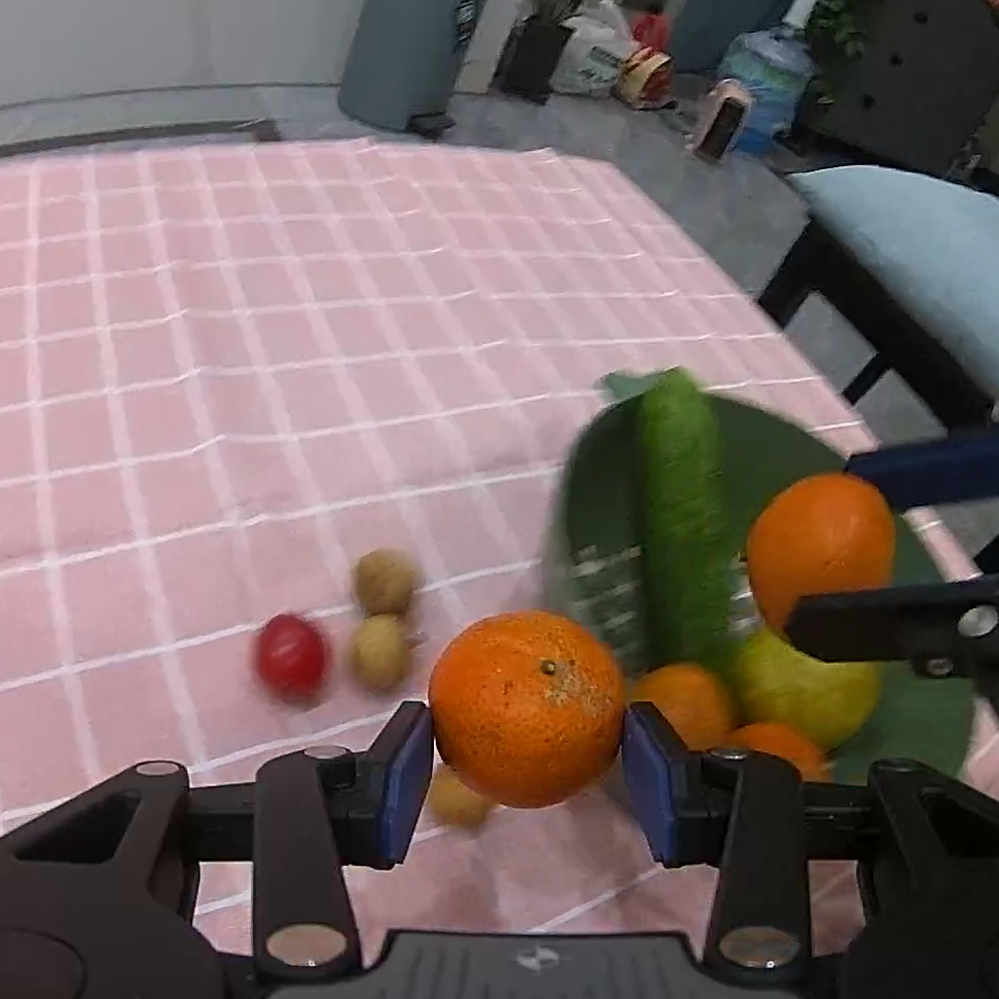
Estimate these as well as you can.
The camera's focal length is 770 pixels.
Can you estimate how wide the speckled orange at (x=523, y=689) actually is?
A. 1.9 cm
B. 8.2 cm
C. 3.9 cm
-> C.
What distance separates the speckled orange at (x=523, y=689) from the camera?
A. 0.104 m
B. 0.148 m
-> B.
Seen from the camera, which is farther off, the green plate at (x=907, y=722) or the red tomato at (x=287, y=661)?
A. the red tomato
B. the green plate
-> B.
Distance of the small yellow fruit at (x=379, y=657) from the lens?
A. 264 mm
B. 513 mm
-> A.
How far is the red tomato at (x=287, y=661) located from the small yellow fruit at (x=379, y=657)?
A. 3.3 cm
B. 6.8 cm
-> A.
